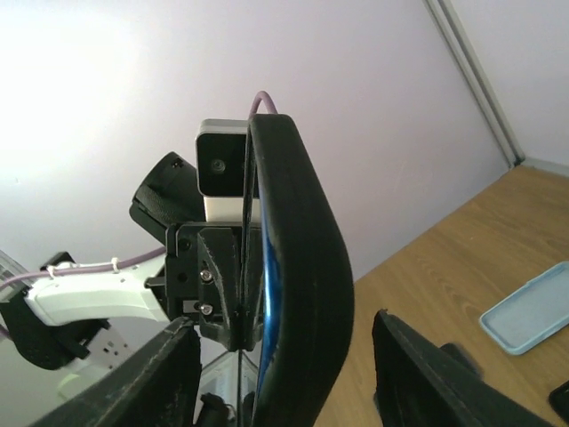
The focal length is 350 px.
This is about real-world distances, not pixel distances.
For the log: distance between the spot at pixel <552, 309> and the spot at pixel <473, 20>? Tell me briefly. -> I'd say 49.7 cm.
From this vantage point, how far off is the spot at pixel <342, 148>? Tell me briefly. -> The camera is 73.7 cm from the spot at pixel <342, 148>.
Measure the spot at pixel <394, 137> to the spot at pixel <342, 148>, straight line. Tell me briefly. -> It's about 11.3 cm.
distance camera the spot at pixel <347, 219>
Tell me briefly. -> About 79.1 cm.
